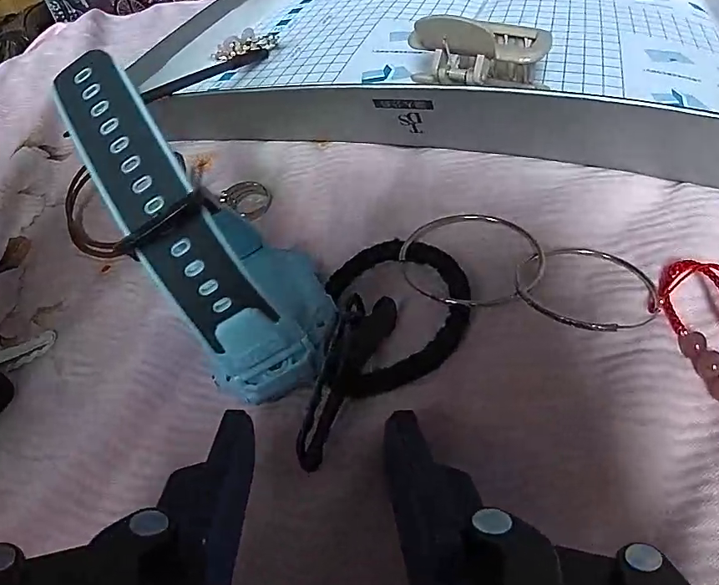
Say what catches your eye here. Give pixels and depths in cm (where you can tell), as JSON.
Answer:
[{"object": "black hair tie", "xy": [401, 316]}, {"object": "silver tray", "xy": [493, 126], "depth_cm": 17.7}, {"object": "blue watch", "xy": [242, 316], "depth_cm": 12.2}]

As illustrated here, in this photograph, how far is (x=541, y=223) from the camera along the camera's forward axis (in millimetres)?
162

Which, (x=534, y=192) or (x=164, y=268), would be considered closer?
(x=164, y=268)

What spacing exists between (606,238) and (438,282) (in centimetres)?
5.8

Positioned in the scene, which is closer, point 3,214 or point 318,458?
point 318,458

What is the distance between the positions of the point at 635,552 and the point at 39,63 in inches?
21.40

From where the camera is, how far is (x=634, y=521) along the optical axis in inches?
3.70

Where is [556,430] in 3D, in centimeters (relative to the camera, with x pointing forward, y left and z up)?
(11.4, -4.8, -3.3)

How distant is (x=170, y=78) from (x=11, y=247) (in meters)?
0.149

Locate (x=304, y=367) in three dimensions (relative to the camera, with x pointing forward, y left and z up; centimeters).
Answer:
(13.6, 1.5, -2.0)

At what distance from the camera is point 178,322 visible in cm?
16.8

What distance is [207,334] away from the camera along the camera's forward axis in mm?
122

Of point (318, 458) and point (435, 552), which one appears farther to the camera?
point (318, 458)

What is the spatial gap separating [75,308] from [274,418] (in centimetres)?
10.8

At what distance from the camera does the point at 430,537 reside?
75mm

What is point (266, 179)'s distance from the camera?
0.707ft

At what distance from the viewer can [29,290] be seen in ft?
0.651

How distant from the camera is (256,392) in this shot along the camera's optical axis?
13.6 centimetres
